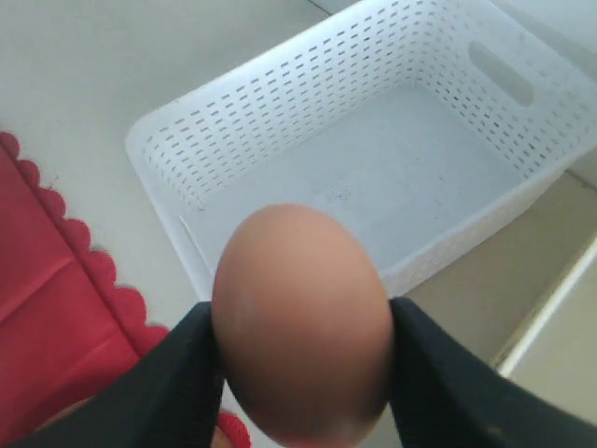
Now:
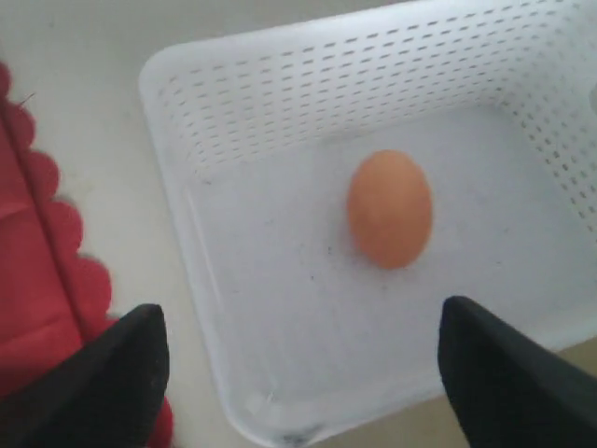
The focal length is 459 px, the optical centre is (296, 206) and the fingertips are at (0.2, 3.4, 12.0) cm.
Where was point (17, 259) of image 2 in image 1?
[73, 300]
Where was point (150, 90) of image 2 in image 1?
[135, 152]
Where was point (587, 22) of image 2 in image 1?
[446, 2]
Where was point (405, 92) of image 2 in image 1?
[332, 96]
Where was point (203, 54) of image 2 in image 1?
[165, 116]
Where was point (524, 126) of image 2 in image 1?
[438, 92]
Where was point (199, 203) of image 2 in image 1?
[197, 227]
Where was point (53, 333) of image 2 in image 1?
[109, 346]
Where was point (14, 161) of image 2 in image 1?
[54, 229]
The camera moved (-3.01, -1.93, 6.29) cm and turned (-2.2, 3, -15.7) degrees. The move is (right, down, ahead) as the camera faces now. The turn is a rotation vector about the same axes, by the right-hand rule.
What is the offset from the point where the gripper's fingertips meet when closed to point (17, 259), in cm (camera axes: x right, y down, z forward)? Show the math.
Match in image 1: (73, 300)
Lens distortion: small
Corrected for the turn = (73, 300) rotated by (2.2, -3, 15.7) degrees = (29, 216)
Parallax in y = 216 − 259 = -43 px
Pixels from centre = 216 − 206 = 10 px
Depth = (focal length × move down − pixels from centre × move ahead) ÷ parallax = (459 × (-1.93) − 10 × 6.29) ÷ (-43) = (-885.87 − 62.9) ÷ (-43) = -948.77 ÷ (-43) = 22.1 cm
Right of the camera = (x − centre x) × depth ÷ focal length = (17 − 296) × 22.1 ÷ 459 = -13.4 cm
Down from the camera = (y − centre y) × depth ÷ focal length = (259 − 206) × 22.1 ÷ 459 = 2.6 cm
Offset = (right, down, depth) − fingertips = (-13.4, 2.6, 22.1) − (0.2, 3.4, 12.0) = (-13.6, -0.8, 10.1) cm
Between the fingers? no
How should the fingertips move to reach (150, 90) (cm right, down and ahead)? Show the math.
Match in image 1: (135, 152)
Lens distortion: small
Corrected for the turn = (135, 152) rotated by (2.2, -3, 15.7) degrees = (130, 87)
Parallax in x = 130 − 150 = -20 px
Pixels from centre = 130 − 296 = -166 px
Depth = (focal length × move right − pixels from centre × move ahead) ÷ parallax = (459 × (-3.01) − (-166) × 6.29) ÷ (-20) = (-1381.59 − (-1044.14)) ÷ (-20) = -337.45 ÷ (-20) = 16.9 cm
Right of the camera = (x − centre x) × depth ÷ focal length = (150 − 296) × 16.9 ÷ 459 = -5.4 cm
Down from the camera = (y − centre y) × depth ÷ focal length = (90 − 206) × 16.9 ÷ 459 = -4.3 cm
Offset = (right, down, depth) − fingertips = (-5.4, -4.3, 16.9) − (0.2, 3.4, 12.0) = (-5.6, -7.7, 4.9) cm
Between the fingers? no
